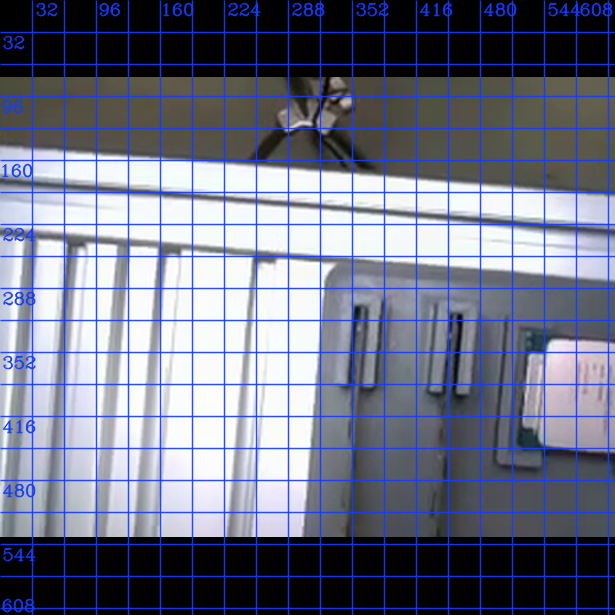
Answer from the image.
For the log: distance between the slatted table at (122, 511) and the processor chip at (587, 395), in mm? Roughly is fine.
Roughly 193mm

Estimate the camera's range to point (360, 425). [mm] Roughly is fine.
Roughly 343mm

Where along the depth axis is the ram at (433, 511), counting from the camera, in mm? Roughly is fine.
Roughly 331mm

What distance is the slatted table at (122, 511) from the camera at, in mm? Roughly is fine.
Roughly 356mm

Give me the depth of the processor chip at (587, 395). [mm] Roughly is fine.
Roughly 323mm

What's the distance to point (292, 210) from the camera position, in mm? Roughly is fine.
Roughly 365mm

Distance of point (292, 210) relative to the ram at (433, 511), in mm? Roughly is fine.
Roughly 135mm

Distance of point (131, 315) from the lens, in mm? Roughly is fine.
Roughly 365mm

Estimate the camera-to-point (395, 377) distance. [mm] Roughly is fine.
Roughly 343mm

